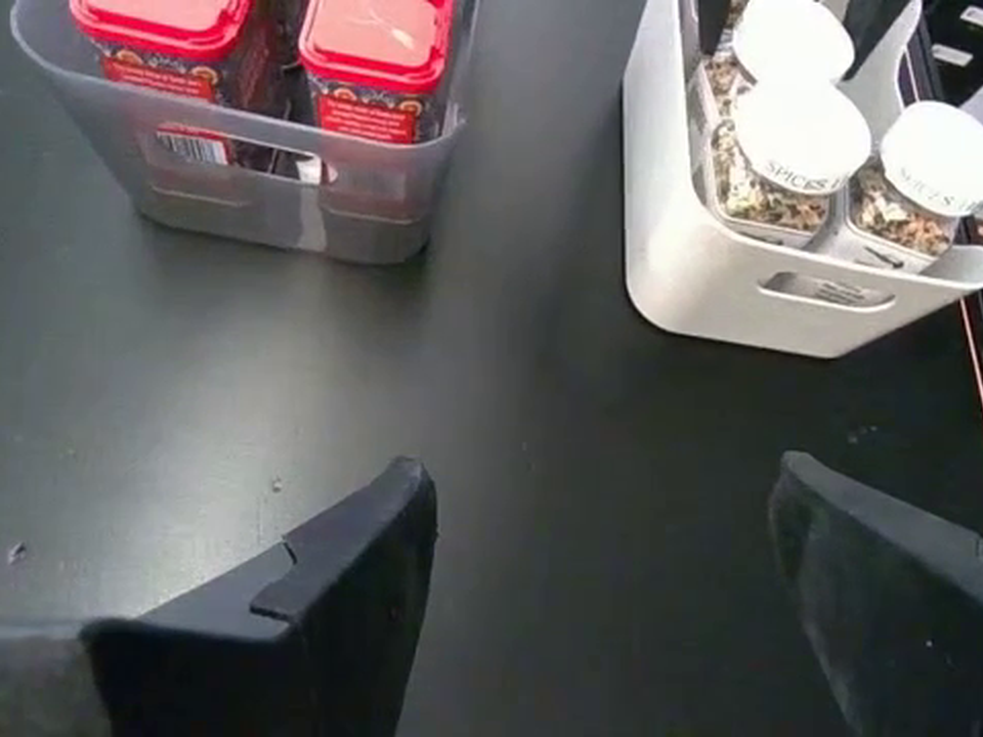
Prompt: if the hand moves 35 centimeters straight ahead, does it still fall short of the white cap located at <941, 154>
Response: no

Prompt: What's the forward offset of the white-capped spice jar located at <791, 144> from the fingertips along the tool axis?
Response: ~13.8 centimeters

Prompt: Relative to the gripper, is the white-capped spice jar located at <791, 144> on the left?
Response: no

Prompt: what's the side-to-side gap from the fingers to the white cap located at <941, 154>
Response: 13.3 centimeters to the right

